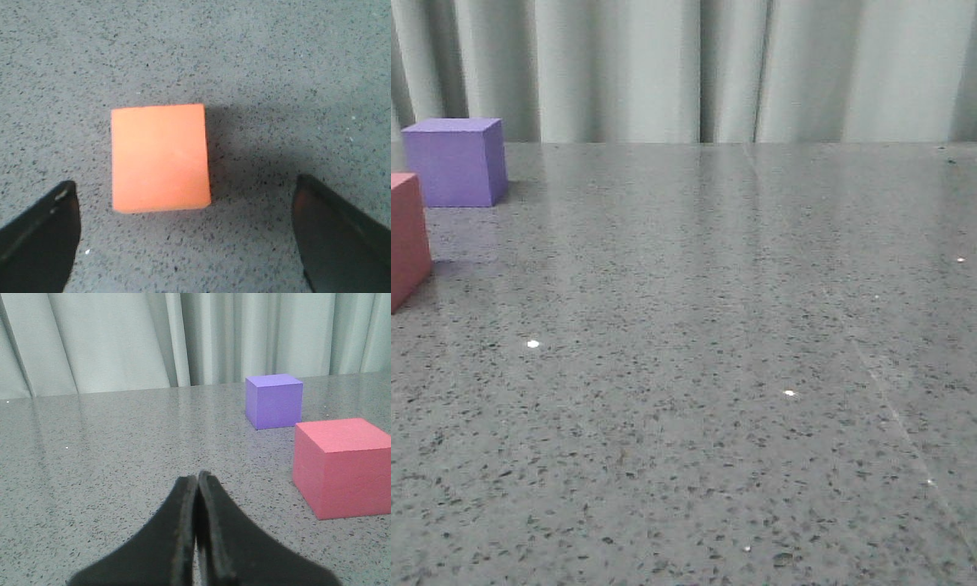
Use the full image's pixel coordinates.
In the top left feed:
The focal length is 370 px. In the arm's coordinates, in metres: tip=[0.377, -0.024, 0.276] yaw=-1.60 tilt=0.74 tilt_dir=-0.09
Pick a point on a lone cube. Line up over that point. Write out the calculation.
Lone cube: at (161, 158)
Where the gripper would land: (182, 233)
Offset right in the image ≈ -0.014 m
Offset up in the image ≈ 0.040 m
Image right, in the arm's axes = (cos(yaw), sin(yaw)) = (cos(-1.60), sin(-1.60)) = (-0.029, -1.000)
Image up, in the arm's axes = (-sin(yaw), cos(yaw)) = (1.000, -0.029)
Move = offset right · image right + offset up · image up = -0.014 · (-0.029, -1.000) + 0.040 · (1.000, -0.029) = (0.040, 0.013) m
Goal = tip + move = (0.377, -0.024) + (0.040, 0.013) = (0.417, -0.011) m
Distance to move = √(0.040² + 0.013²) = 0.042 m
Lined up already (within 0.02 m)? 0.042 ≥ 0.02, so no
